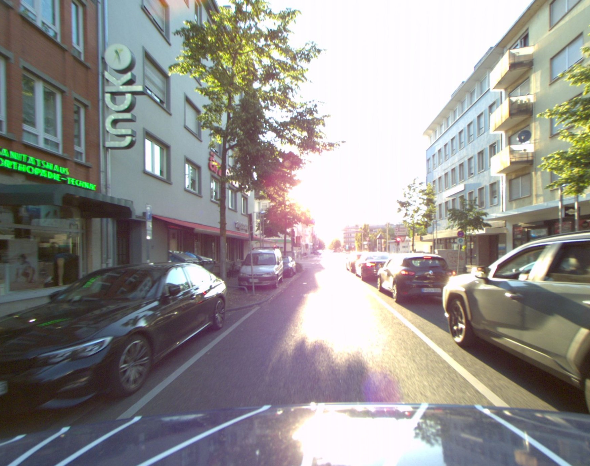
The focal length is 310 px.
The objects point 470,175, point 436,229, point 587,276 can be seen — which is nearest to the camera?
point 587,276

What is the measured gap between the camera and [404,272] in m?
8.11

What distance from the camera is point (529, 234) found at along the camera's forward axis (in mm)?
18231

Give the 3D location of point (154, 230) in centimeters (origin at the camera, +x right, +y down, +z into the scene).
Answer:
(-549, -6, 1271)

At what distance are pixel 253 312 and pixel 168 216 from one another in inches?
286

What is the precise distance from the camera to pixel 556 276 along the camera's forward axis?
8.64 feet

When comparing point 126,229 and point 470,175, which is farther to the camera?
point 470,175

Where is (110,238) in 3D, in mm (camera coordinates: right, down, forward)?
(-5743, 216, 10221)

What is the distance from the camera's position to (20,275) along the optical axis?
7970mm

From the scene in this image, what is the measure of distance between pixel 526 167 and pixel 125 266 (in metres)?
22.9

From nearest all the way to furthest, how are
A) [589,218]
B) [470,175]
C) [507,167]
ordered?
1. [589,218]
2. [507,167]
3. [470,175]

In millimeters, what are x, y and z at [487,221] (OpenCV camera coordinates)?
(13906, -839, 20848)

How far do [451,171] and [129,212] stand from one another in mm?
30429

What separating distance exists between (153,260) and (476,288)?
11645 millimetres

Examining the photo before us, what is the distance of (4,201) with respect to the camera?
21.7 ft

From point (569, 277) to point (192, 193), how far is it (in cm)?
1574

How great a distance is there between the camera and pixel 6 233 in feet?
23.7

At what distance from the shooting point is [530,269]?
10.6 ft

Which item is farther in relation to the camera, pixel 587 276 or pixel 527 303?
pixel 527 303

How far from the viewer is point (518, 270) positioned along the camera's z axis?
3.33 m

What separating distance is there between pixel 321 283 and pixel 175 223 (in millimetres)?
7273

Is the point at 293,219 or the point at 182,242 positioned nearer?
the point at 182,242

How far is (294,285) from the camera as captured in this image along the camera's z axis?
600 inches
